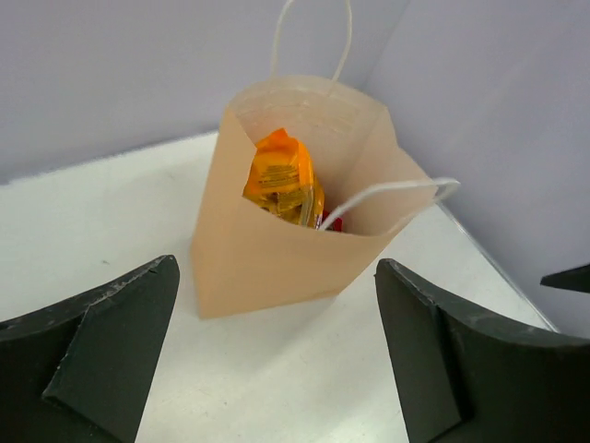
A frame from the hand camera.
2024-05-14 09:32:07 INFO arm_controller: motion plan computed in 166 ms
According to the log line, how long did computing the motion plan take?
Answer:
166 ms
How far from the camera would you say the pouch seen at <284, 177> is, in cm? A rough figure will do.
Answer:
37 cm
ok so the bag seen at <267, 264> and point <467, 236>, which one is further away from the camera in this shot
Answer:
Point <467, 236>
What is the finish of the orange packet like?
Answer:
Shiny and crinkled
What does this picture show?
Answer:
An open tan bag with pale handles stands on a white surface with a shiny orange packet inside, seen between two dark gripper fingers.
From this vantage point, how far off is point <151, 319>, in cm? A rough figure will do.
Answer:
12 cm
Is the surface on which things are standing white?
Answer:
Yes, the surface is white.
